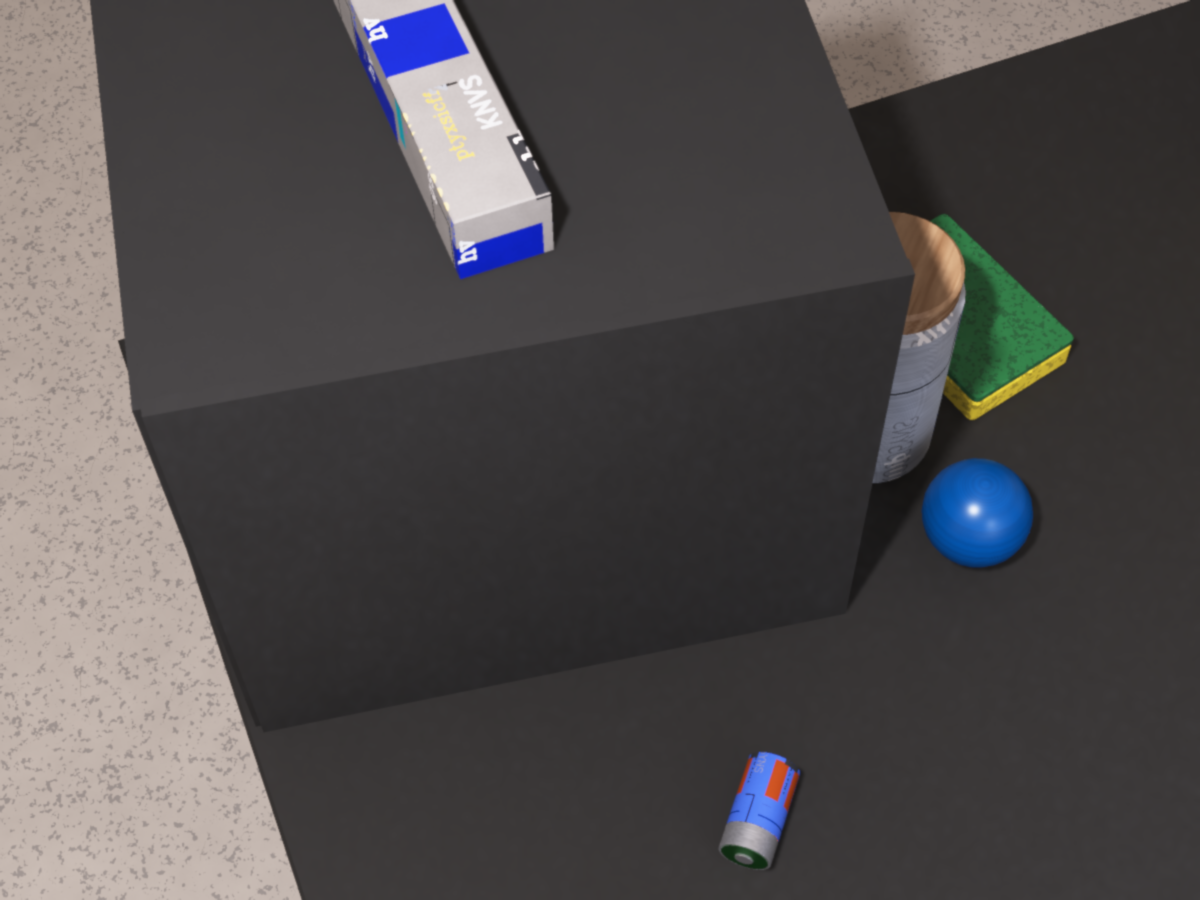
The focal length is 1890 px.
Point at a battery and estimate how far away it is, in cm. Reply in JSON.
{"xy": [759, 811], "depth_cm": 89.5}
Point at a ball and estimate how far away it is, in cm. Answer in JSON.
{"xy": [977, 512], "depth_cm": 95.3}
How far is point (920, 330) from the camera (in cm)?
91.0
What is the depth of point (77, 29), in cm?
206.3
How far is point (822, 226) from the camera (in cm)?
75.8
